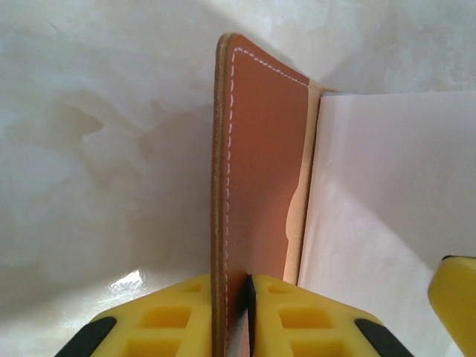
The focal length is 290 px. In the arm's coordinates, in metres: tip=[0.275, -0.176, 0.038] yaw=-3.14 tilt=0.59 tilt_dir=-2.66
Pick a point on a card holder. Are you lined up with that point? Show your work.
Card holder: pixel (260, 171)
Where the gripper would land: (202, 256)
Offset right in the image ≈ 0.005 m
Offset up in the image ≈ 0.038 m
Image right, in the arm's axes = (cos(yaw), sin(yaw)) = (cos(-3.14), sin(-3.14)) = (-1.000, -0.002)
Image up, in the arm's axes = (-sin(yaw), cos(yaw)) = (0.002, -1.000)
Move = offset right * image right + offset up * image up = 0.005 * (-1.000, -0.002) + 0.038 * (0.002, -1.000) = (-0.005, -0.038) m
Target = tip + move = (0.275, -0.176) + (-0.005, -0.038) = (0.270, -0.214) m
Distance to move = sqrt((-0.005)^2 + (-0.038)^2) = 0.038 m
Lined up (within 0.02 m)? 0.038 >= 0.02, so no
